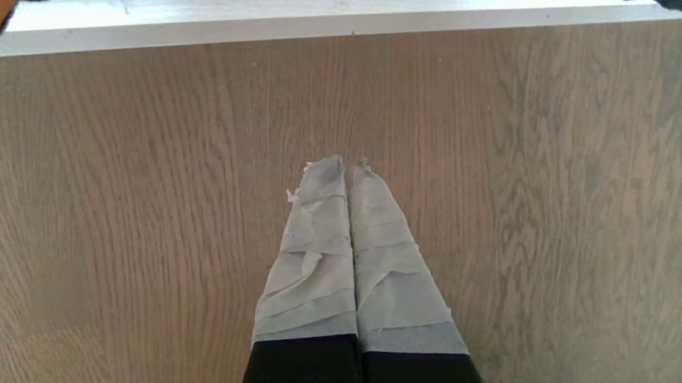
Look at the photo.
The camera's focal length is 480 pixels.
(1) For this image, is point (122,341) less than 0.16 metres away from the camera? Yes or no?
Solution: No.
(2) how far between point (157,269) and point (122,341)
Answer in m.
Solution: 0.069
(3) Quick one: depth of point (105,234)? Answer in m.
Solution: 0.354
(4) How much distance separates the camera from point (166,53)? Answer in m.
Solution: 0.337
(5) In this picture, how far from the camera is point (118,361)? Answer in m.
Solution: 0.387
